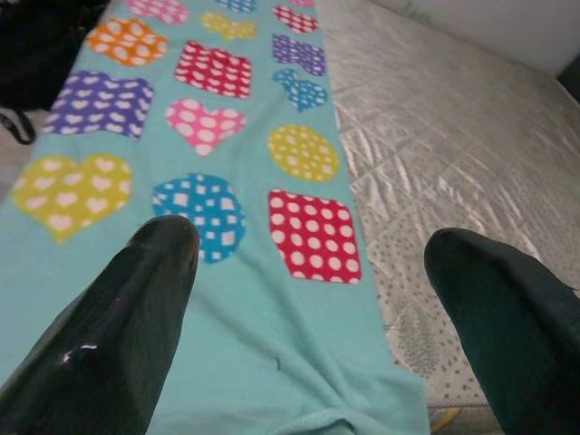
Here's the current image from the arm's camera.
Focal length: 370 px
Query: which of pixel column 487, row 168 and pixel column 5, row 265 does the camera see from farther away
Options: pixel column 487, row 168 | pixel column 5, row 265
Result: pixel column 487, row 168
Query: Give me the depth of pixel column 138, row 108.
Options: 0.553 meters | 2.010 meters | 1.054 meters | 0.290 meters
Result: 0.553 meters
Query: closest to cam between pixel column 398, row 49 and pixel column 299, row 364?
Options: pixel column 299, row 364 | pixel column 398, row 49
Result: pixel column 299, row 364
